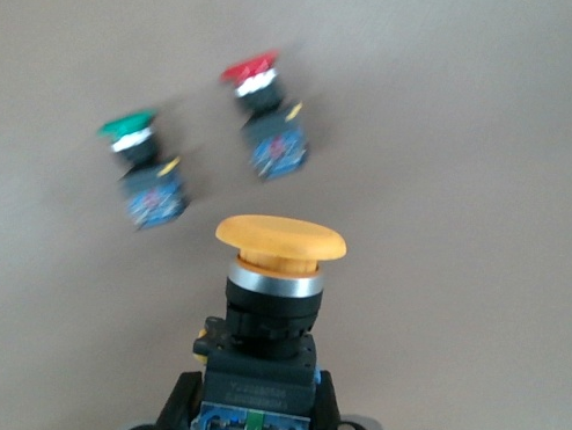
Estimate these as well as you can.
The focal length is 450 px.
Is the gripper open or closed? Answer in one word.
Closed
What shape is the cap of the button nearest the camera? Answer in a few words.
Round, like a mushroom cap
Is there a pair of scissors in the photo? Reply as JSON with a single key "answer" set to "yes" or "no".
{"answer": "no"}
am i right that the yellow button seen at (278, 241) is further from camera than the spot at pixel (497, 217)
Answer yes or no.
no
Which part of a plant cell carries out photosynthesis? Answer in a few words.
The chloroplast
